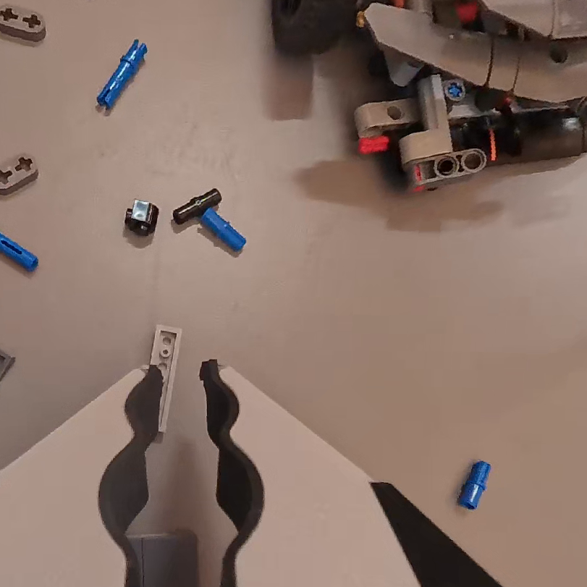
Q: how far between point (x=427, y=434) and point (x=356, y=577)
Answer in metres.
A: 0.124
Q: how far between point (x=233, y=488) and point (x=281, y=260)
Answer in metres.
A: 0.108
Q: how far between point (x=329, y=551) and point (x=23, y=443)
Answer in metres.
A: 0.114
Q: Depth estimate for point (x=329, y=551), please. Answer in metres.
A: 0.078
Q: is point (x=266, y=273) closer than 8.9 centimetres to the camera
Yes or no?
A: No.
